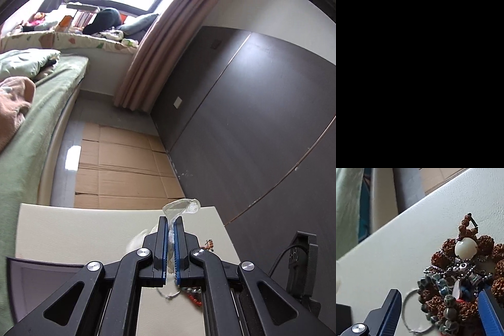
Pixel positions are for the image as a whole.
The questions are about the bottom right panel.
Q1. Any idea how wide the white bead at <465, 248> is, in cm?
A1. 2.0cm

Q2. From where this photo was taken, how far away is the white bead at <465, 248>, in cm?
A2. 15.4cm

